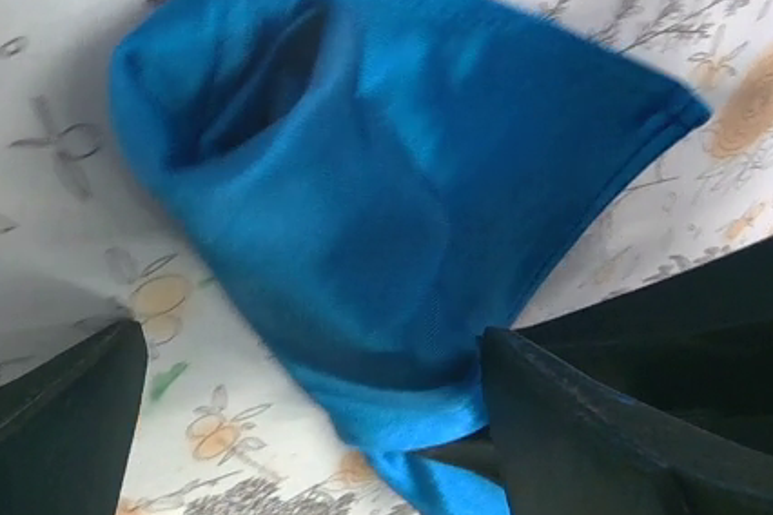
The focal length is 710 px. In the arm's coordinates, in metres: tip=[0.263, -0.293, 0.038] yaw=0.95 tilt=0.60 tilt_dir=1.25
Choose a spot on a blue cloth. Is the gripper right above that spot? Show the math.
Blue cloth: at (380, 147)
Spot straight below the gripper: (309, 341)
Error right in the picture: about 0.022 m
Error up in the picture: about 0.037 m
Picture right, in the arm's axes = (cos(yaw), sin(yaw)) = (cos(0.95), sin(0.95)) = (0.582, 0.813)
Picture up, in the arm's axes = (-sin(yaw), cos(yaw)) = (-0.813, 0.582)
Move = error right * picture right + error up * picture up = 0.022 * (0.582, 0.813) + 0.037 * (-0.813, 0.582) = (-0.017, 0.039) m
Target = tip + move = (0.263, -0.293) + (-0.017, 0.039) = (0.246, -0.254) m
Length of the move = sqrt((-0.017)^2 + 0.039^2) = 0.043 m
Lined up (within 0.02 m)? 0.043 >= 0.02, so no
